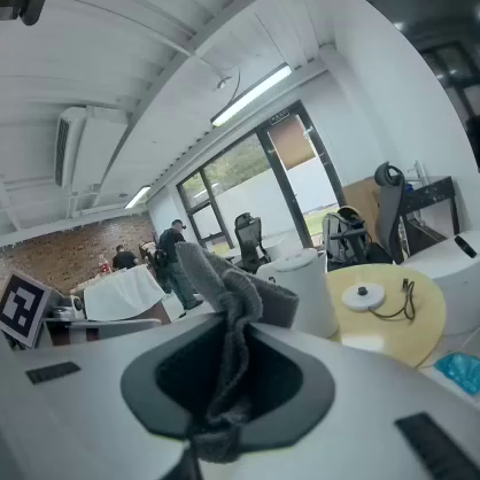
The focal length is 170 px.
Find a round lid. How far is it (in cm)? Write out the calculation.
Position in the image: (302, 258)
Opposite edges: (273, 270), (316, 252)
Span in the image = sqrt((316 - 273)^2 + (270 - 252)^2) = 47 px
True span ≈ 11.9 cm
Distance = focal length * true span / span in the image = 170 * 11.9 / 47 = 43.0 cm
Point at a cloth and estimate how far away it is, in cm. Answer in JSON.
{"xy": [246, 299], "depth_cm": 9.8}
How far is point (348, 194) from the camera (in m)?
2.09
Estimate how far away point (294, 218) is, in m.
2.94
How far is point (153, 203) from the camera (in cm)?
469.8
